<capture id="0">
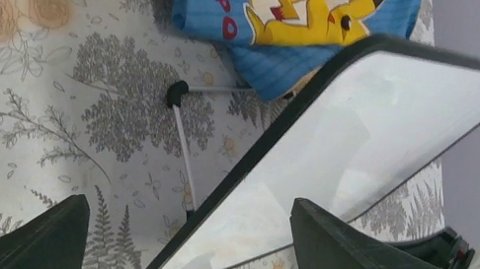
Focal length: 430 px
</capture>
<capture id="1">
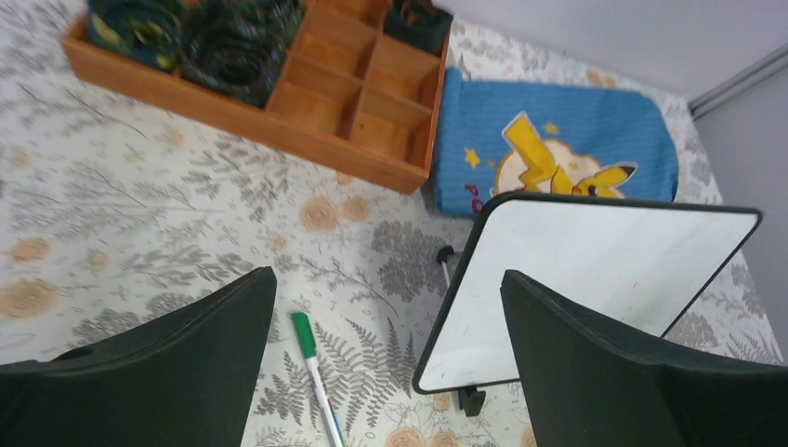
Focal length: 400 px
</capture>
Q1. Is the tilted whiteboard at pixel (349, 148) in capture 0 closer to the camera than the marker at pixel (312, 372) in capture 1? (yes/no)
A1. yes

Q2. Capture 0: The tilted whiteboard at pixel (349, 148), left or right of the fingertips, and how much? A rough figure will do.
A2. right by 3 inches

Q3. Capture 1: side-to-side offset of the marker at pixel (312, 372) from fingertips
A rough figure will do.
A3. left by 3 inches

